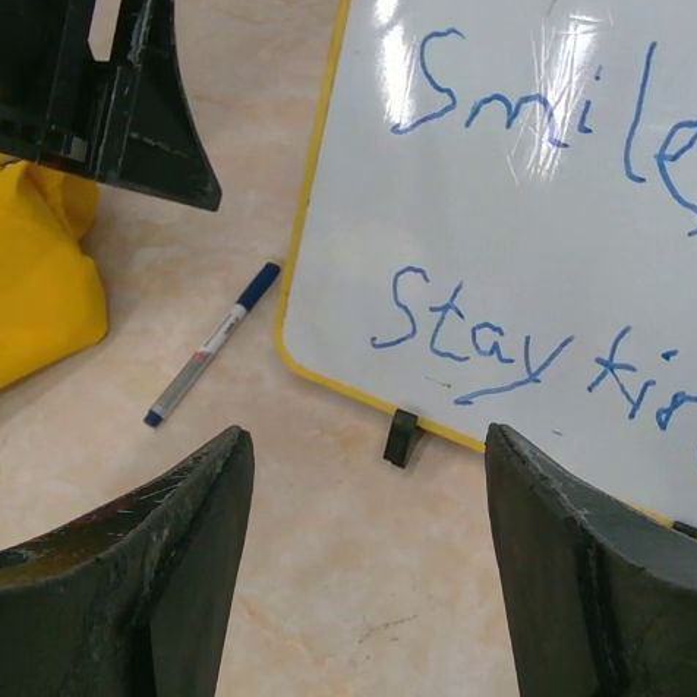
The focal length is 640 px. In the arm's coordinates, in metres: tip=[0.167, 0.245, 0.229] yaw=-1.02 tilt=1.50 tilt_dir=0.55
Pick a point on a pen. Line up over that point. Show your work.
Pen: at (169, 400)
Going straight down, the gripper lands at: (386, 638)
Gap right in the image ≈ -0.136 m
Gap up in the image ≈ 0.138 m
Image right, in the arm's axes = (cos(yaw), sin(yaw)) = (cos(-1.02), sin(-1.02)) = (0.523, -0.852)
Image up, in the arm's axes = (-sin(yaw), cos(yaw)) = (0.852, 0.523)
Move = gap right × image right + gap up × image up = -0.136 × (0.523, -0.852) + 0.138 × (0.852, 0.523) = (0.046, 0.188) m
Goal = tip + move = (0.167, 0.245) + (0.046, 0.188) = (0.213, 0.433) m
Length of the move = √(0.046² + 0.188²) = 0.194 m
Lined up before the move (within 0.02 m)? 0.194 ≥ 0.02, so no
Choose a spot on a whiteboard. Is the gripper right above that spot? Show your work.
Whiteboard: at (652, 246)
Going straight down, the gripper lands at: (386, 638)
Gap right in the image ≈ 0.127 m
Gap up in the image ≈ 0.140 m
Image right, in the arm's axes = (cos(yaw), sin(yaw)) = (cos(-1.02), sin(-1.02)) = (0.523, -0.852)
Image up, in the arm's axes = (-sin(yaw), cos(yaw)) = (0.852, 0.523)
Move = gap right × image right + gap up × image up = 0.127 × (0.523, -0.852) + 0.140 × (0.852, 0.523) = (0.186, -0.035) m
Goal = tip + move = (0.167, 0.245) + (0.186, -0.035) = (0.353, 0.210) m
Length of the move = √(0.186² + (-0.035)²) = 0.189 m
Lined up (within 0.02 m)? 0.189 ≥ 0.02, so no
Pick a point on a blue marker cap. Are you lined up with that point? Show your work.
Blue marker cap: at (264, 280)
Going straight down, the gripper lands at: (386, 638)
Gap right in the image ≈ -0.085 m
Gap up in the image ≈ 0.232 m
Image right, in the arm's axes = (cos(yaw), sin(yaw)) = (cos(-1.02), sin(-1.02)) = (0.523, -0.852)
Image up, in the arm's axes = (-sin(yaw), cos(yaw)) = (0.852, 0.523)
Move = gap right × image right + gap up × image up = -0.085 × (0.523, -0.852) + 0.232 × (0.852, 0.523) = (0.153, 0.194) m
Goal = tip + move = (0.167, 0.245) + (0.153, 0.194) = (0.320, 0.439) m
Length of the move = √(0.153² + 0.194²) = 0.247 m
Lined up (within 0.02 m)? 0.247 ≥ 0.02, so no
